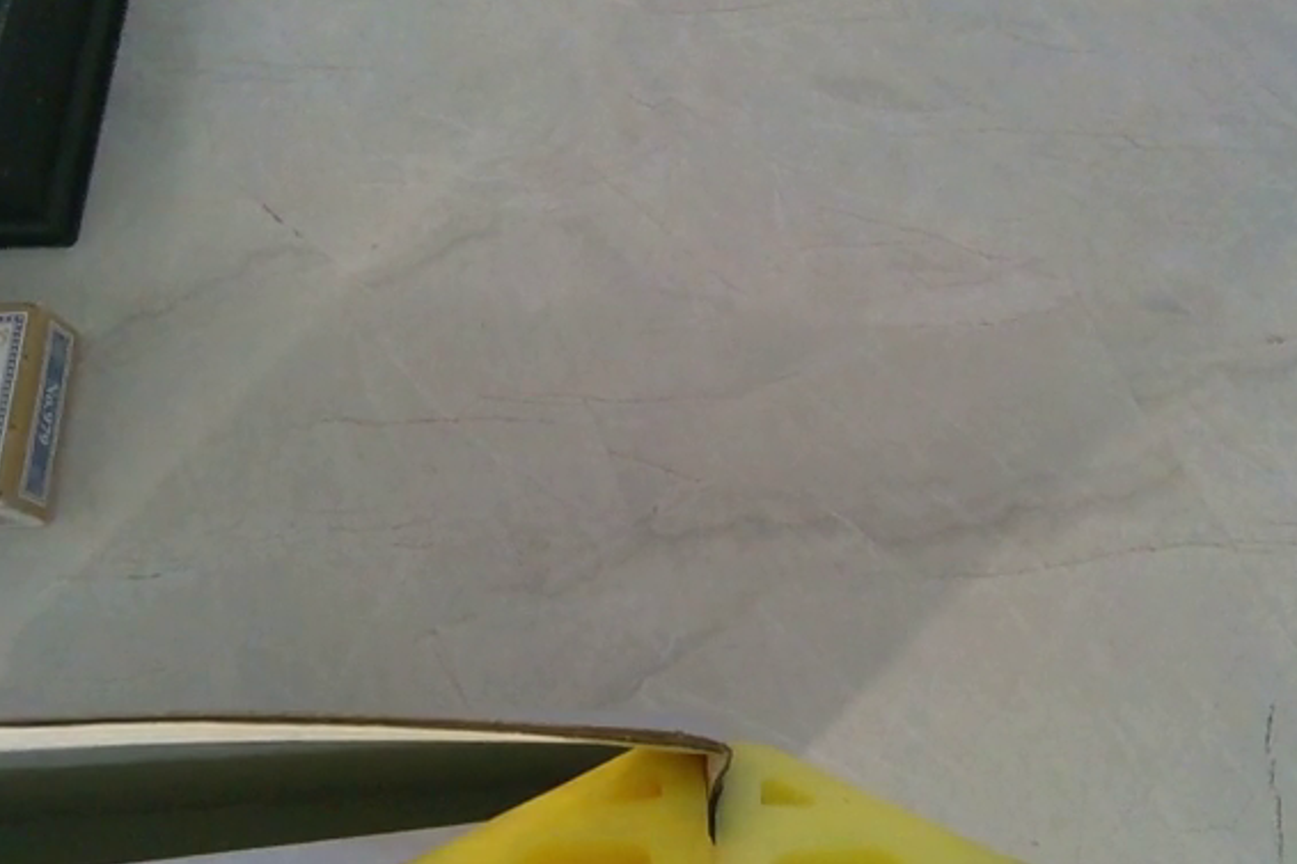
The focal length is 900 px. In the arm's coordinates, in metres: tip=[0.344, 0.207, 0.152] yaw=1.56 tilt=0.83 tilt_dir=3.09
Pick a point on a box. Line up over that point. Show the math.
Box: at (21, 342)
Where the gripper would land: (689, 803)
Gap right in the picture: about -0.180 m
Gap up in the picture: about 0.118 m
Picture right, in the arm's axes = (cos(yaw), sin(yaw)) = (cos(1.56), sin(1.56)) = (0.011, 1.000)
Picture up, in the arm's axes = (-sin(yaw), cos(yaw)) = (-1.000, 0.011)
Move = gap right * picture right + gap up * picture up = -0.180 * (0.011, 1.000) + 0.118 * (-1.000, 0.011) = (-0.120, -0.179) m
New position = tip + move = (0.344, 0.207) + (-0.120, -0.179) = (0.224, 0.028) m
Distance to move = sqrt((-0.120)^2 + (-0.179)^2) = 0.216 m
Already lined up (within 0.02 m)? 0.216 >= 0.02, so no
